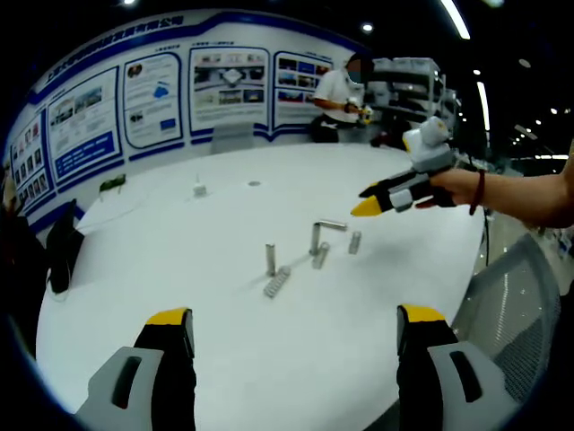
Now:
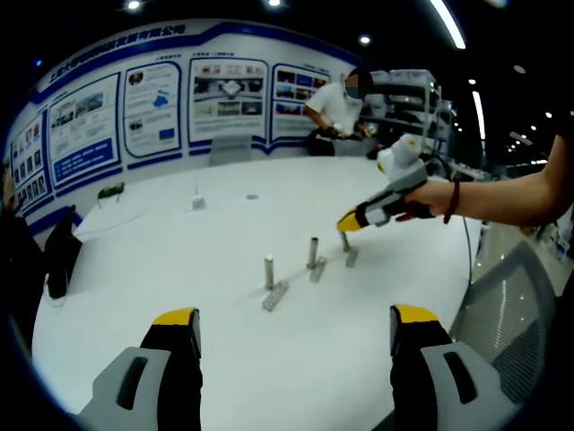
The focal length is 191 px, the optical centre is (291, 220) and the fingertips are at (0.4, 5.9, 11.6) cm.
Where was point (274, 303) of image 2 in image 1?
[275, 290]
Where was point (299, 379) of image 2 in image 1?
[300, 370]
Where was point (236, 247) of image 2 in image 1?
[237, 234]
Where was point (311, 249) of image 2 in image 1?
[314, 234]
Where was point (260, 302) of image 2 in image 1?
[261, 288]
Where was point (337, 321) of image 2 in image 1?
[340, 310]
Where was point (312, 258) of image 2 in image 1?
[315, 243]
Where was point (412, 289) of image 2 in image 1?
[416, 280]
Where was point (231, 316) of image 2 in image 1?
[232, 304]
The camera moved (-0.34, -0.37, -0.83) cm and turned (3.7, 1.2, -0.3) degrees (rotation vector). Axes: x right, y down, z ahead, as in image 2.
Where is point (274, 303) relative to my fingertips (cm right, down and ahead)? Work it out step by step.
Same point in image 1: (275, 290)
Lens distortion: small
With the camera's turn undone = (275, 290) rotated by (-3.7, -1.2, 0.3) degrees = (270, 304)
Parallax in x = 270 - 274 = -4 px, too small to triangulate
Depth by eye ≈ 24.6 cm
Right of the camera ≈ -2.4 cm
Down from the camera ≈ 11.5 cm
From the fingertips = (right, down, depth) - fingertips = (-2.4, 11.5, 24.6) - (0.4, 5.9, 11.6) = (-2.8, 5.6, 13.0) cm
Between the fingers? no
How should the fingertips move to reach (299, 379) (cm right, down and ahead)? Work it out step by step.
Same point in image 1: (300, 370)
Lens distortion: too large to triangulate
Depth by eye ≈ 15.1 cm
Right of the camera ≈ 0.8 cm
Down from the camera ≈ 17.0 cm
From the fingertips = (right, down, depth) - fingertips = (0.8, 17.0, 15.1) - (0.4, 5.9, 11.6) = (0.4, 11.1, 3.5) cm
Between the fingers? no
